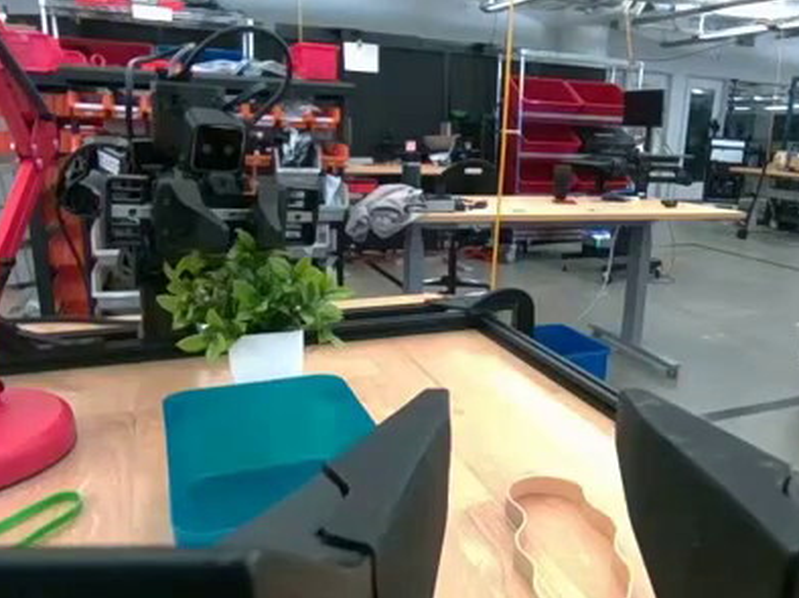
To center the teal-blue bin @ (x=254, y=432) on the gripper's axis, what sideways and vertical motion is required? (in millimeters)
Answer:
left 170 and down 205
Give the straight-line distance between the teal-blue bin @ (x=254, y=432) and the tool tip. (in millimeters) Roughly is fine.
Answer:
420
